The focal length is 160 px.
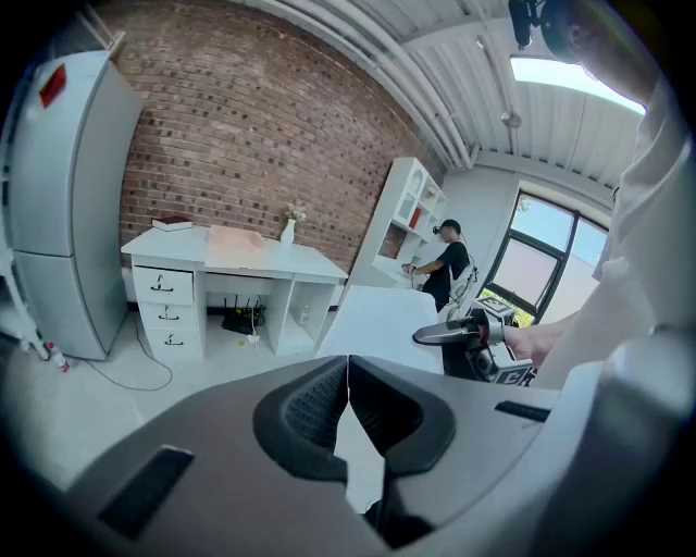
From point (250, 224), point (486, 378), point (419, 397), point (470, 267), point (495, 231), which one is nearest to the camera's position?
point (419, 397)

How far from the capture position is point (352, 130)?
1.268m

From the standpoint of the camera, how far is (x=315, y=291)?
4.616 ft

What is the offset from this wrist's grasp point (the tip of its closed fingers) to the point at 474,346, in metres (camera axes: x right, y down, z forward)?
(0.198, 0.059, 0.108)

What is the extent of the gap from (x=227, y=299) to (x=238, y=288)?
179mm

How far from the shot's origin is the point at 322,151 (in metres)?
1.237

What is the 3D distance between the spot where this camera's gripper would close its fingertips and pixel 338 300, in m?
2.035

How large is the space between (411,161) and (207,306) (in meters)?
2.449

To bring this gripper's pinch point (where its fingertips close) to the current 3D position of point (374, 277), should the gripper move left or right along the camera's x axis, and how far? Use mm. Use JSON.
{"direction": "right", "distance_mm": 272}

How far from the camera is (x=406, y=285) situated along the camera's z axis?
162.9cm

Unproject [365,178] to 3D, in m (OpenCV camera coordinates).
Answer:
(0.184, -1.069, 1.613)

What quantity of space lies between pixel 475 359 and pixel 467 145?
306.3 centimetres

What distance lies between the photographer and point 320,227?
1592 millimetres

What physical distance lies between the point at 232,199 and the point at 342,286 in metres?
1.492

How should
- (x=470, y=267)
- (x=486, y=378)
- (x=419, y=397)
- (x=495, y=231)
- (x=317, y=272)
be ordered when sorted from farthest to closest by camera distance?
(x=495, y=231), (x=470, y=267), (x=317, y=272), (x=486, y=378), (x=419, y=397)

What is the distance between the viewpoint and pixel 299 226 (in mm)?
1461

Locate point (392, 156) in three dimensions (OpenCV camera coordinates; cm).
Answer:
(50.8, -143.6, 164.4)

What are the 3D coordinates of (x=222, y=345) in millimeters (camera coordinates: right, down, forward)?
(-1010, 543, 1066)

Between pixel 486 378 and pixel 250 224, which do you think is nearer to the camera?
pixel 486 378

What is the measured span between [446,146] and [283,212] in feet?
7.866

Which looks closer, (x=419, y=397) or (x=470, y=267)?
(x=419, y=397)

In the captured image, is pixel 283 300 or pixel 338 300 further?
pixel 338 300

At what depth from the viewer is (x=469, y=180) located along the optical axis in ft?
6.854

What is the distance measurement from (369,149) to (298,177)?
2.758 feet

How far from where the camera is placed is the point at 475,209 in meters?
2.051

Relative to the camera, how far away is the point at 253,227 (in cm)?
122.7

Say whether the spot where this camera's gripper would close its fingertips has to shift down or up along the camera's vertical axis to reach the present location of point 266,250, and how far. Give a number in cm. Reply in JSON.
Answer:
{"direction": "up", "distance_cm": 23.6}
